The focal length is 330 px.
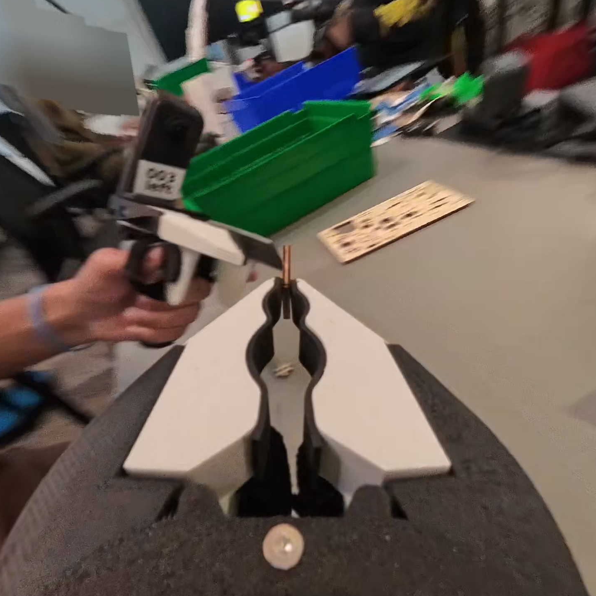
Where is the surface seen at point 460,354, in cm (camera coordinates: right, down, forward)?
(12.5, 4.4, 25.8)

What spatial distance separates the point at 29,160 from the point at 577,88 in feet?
8.11

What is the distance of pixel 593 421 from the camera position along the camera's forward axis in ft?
0.64

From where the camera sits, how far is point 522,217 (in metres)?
0.36

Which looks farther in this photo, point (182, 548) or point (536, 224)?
point (536, 224)

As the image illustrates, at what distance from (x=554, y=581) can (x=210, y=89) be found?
1158 millimetres

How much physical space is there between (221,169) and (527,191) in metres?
0.47

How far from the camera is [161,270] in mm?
232

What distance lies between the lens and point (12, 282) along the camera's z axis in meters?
2.93

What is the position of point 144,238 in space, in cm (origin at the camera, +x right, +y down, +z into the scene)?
(-11.0, -4.2, 24.0)

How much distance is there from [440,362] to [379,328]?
0.205 ft

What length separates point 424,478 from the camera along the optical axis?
61 mm

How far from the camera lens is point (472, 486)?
6.0 cm

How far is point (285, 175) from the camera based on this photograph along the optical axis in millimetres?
471

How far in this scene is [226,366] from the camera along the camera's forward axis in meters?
0.09

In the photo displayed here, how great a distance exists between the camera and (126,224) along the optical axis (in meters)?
0.24

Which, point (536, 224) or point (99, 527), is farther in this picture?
point (536, 224)

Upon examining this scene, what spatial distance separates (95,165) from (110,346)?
33.27 inches

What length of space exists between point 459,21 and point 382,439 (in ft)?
5.00

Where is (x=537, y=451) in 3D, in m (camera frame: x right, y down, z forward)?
(0.139, 0.090, 0.192)
